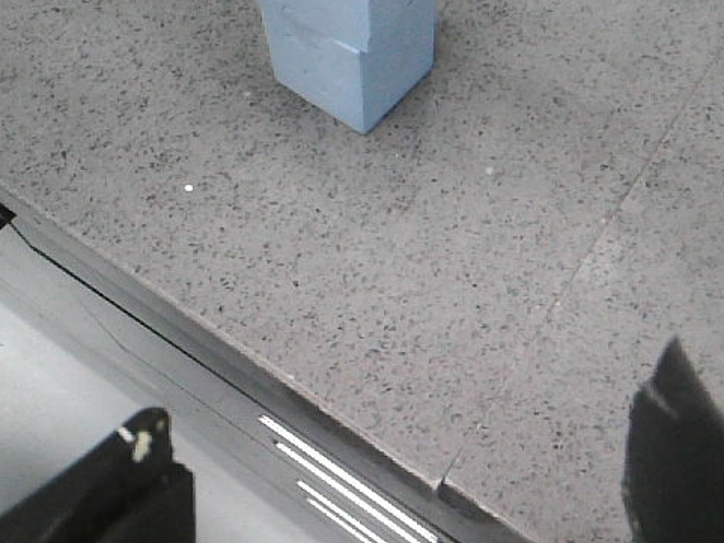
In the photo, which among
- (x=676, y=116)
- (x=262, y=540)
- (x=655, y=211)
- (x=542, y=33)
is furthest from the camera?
(x=262, y=540)

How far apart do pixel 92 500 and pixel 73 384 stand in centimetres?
123.0

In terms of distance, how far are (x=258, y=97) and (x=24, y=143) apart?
118mm

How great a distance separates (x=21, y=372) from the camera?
1239mm

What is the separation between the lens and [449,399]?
311mm

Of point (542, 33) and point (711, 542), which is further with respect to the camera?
point (542, 33)

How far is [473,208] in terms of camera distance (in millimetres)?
353

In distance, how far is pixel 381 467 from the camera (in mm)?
322

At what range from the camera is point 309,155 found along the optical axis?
0.37 metres

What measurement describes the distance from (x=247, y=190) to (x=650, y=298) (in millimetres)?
195

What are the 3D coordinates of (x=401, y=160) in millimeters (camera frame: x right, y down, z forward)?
(20, -55, 367)

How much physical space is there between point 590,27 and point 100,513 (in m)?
0.39

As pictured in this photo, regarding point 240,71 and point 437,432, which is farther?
point 240,71

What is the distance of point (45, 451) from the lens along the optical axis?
3.890 feet

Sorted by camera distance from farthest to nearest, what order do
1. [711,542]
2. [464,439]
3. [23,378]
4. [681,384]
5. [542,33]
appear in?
1. [23,378]
2. [542,33]
3. [464,439]
4. [681,384]
5. [711,542]

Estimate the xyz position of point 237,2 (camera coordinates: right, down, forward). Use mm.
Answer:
(-70, -152, 419)

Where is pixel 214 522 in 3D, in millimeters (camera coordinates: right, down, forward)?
(-219, 373, 1127)

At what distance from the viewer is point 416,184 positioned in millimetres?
360

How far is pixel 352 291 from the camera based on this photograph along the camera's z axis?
0.34 metres

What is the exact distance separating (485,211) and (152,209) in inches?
6.26

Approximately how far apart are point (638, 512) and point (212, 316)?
24.8cm

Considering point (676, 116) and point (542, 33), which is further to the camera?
point (542, 33)

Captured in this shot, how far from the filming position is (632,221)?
34.6 centimetres
